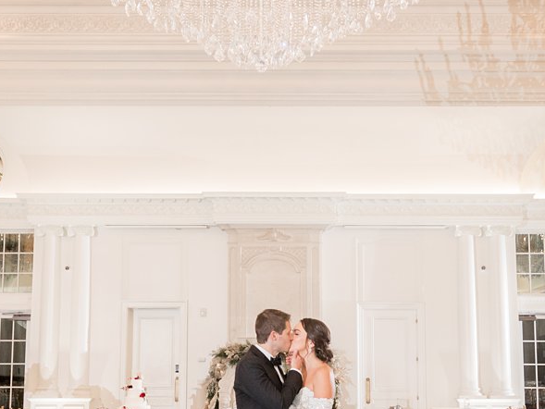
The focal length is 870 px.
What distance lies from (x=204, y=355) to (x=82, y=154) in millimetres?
3685

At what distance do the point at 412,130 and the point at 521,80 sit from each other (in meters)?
1.76

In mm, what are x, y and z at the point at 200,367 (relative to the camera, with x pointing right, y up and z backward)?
(-1114, -2530, -13340)

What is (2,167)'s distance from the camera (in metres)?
14.3

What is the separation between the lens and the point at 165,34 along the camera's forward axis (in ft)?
40.9

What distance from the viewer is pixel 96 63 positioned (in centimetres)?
1274

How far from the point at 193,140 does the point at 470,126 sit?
168 inches

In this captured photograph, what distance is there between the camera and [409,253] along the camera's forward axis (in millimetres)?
13605

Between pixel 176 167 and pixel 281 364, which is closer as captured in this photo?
pixel 281 364

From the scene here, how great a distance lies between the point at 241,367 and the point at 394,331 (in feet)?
30.8

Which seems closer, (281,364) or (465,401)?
(281,364)

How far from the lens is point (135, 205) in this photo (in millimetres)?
13545

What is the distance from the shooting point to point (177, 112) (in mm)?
13327

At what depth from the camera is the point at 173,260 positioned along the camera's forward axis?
13.6 meters

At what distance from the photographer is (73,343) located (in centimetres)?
1329

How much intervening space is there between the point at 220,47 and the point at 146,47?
5967 millimetres

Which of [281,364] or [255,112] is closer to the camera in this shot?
[281,364]

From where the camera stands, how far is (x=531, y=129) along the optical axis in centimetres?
1348

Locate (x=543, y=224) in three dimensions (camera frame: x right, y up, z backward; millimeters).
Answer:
(4356, -328, -13939)

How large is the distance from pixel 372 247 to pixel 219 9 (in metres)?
7.40

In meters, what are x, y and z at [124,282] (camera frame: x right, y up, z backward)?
(-2.31, -1.23, -13.57)
